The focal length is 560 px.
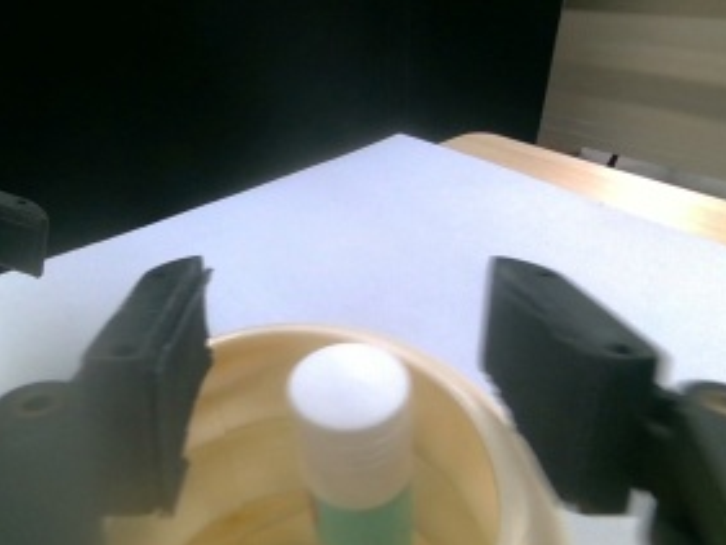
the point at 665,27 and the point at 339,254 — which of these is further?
the point at 665,27

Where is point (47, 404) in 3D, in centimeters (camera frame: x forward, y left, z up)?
(6.5, 3.9, -1.6)

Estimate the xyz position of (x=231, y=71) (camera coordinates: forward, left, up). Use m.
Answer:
(1.032, 0.250, 0.381)

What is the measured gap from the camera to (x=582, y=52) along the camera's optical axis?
1489 millimetres

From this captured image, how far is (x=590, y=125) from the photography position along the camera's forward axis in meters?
1.556

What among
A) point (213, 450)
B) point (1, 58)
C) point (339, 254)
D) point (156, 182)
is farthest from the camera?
point (156, 182)

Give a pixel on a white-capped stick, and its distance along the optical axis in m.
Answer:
(350, 450), 0.105 m

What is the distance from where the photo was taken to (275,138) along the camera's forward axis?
114.4 cm

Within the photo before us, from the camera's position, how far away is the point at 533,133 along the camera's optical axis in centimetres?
126.8

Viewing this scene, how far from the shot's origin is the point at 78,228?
0.993 metres

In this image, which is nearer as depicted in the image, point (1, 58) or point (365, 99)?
point (1, 58)

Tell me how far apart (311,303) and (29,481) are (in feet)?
0.831

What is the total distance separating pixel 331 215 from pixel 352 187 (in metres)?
0.048

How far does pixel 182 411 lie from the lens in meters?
0.083

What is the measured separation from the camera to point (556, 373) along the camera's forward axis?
3.36 inches

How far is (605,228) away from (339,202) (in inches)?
6.77

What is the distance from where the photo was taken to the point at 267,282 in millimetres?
324

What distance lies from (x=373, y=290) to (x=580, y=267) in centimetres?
11.4
